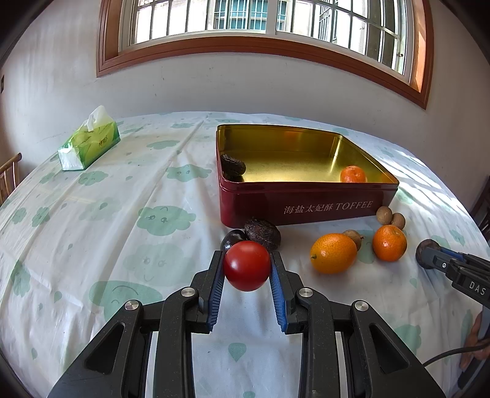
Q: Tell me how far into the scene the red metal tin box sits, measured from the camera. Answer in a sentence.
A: The red metal tin box sits about 26.6 cm away.
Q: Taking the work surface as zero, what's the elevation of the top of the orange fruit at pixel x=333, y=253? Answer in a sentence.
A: Its top is 3.2 cm up.
